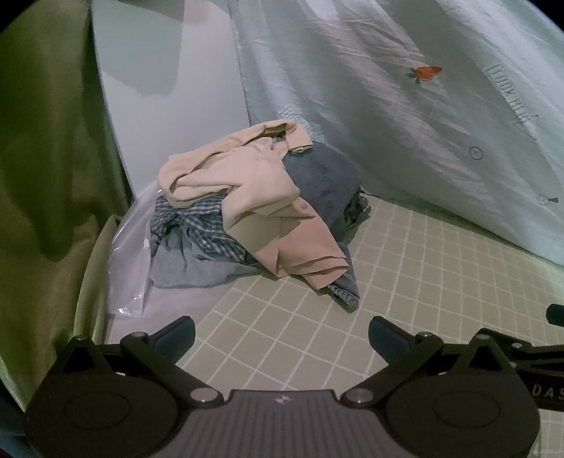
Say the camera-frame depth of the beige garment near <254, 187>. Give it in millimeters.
407

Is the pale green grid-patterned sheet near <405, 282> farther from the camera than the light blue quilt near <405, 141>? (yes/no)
no

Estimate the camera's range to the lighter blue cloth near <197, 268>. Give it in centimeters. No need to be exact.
41

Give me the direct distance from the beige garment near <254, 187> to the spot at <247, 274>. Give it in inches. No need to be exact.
5

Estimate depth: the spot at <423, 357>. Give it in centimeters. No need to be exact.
7

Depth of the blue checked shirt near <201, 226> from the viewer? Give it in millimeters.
449

